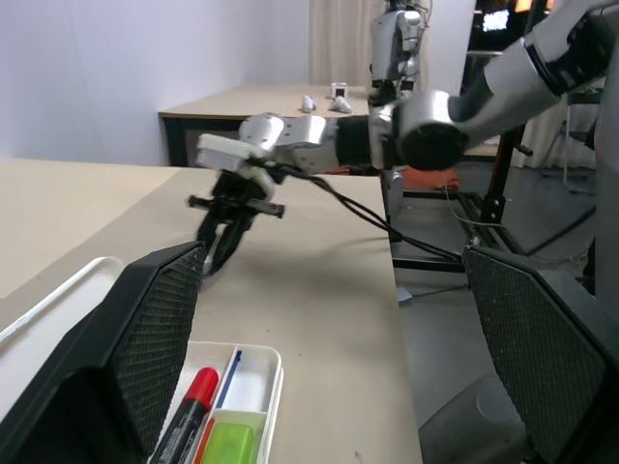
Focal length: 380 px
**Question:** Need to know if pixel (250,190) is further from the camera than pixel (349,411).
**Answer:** yes

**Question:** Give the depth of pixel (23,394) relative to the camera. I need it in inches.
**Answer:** 2.2 inches

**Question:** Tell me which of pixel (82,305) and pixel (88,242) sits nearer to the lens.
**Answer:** pixel (82,305)

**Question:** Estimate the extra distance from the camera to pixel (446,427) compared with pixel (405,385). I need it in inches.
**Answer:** 8.3 inches

